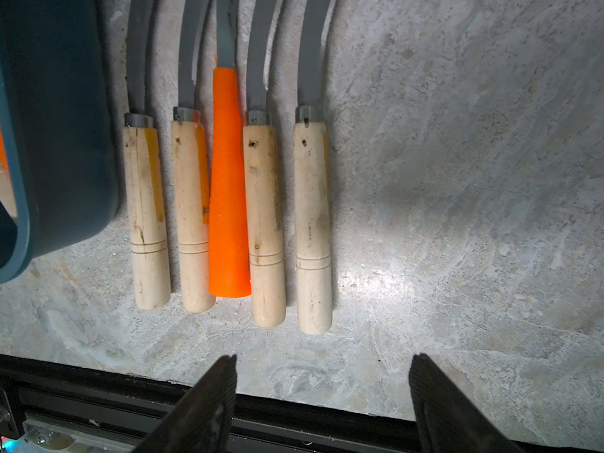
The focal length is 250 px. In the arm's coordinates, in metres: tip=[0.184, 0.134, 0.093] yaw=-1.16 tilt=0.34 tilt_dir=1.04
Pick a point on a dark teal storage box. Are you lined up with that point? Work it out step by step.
Dark teal storage box: at (40, 36)
Spot straight below the gripper: (345, 275)
Gap right in the picture ≈ -0.161 m
Gap up in the picture ≈ 0.133 m
Picture right, in the arm's axes = (cos(yaw), sin(yaw)) = (cos(-1.16), sin(-1.16)) = (0.399, -0.917)
Picture up, in the arm's axes = (-sin(yaw), cos(yaw)) = (0.917, 0.399)
Move = gap right · picture right + gap up · picture up = -0.161 · (0.399, -0.917) + 0.133 · (0.917, 0.399) = (0.058, 0.201) m
Target = tip + move = (0.184, 0.134) + (0.058, 0.201) = (0.242, 0.335) m
Length of the move = √(0.058² + 0.201²) = 0.209 m
Lined up (within 0.02 m)? 0.209 ≥ 0.02, so no
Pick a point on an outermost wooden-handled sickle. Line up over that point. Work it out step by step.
Outermost wooden-handled sickle: at (144, 183)
Spot straight below the gripper: (345, 275)
Gap right in the picture ≈ -0.142 m
Gap up in the picture ≈ 0.060 m
Picture right, in the arm's axes = (cos(yaw), sin(yaw)) = (cos(-1.16), sin(-1.16)) = (0.399, -0.917)
Picture up, in the arm's axes = (-sin(yaw), cos(yaw)) = (0.917, 0.399)
Move = gap right · picture right + gap up · picture up = -0.142 · (0.399, -0.917) + 0.060 · (0.917, 0.399) = (-0.002, 0.154) m
Target = tip + move = (0.184, 0.134) + (-0.002, 0.154) = (0.182, 0.288) m
Length of the move = √((-0.002)² + 0.154²) = 0.154 m
Lined up already (within 0.02 m)? 0.154 ≥ 0.02, so no
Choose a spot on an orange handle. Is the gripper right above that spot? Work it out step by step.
Orange handle: at (229, 277)
Spot straight below the gripper: (345, 275)
Gap right in the picture ≈ -0.078 m
Gap up in the picture ≈ 0.000 m
Picture right, in the arm's axes = (cos(yaw), sin(yaw)) = (cos(-1.16), sin(-1.16)) = (0.399, -0.917)
Picture up, in the arm's axes = (-sin(yaw), cos(yaw)) = (0.917, 0.399)
Move = gap right · picture right + gap up · picture up = -0.078 · (0.399, -0.917) + 0.000 · (0.917, 0.399) = (-0.031, 0.072) m
Target = tip + move = (0.184, 0.134) + (-0.031, 0.072) = (0.153, 0.206) m
Length of the move = √((-0.031)² + 0.072²) = 0.078 m
Lined up (within 0.02 m)? 0.078 ≥ 0.02, so no
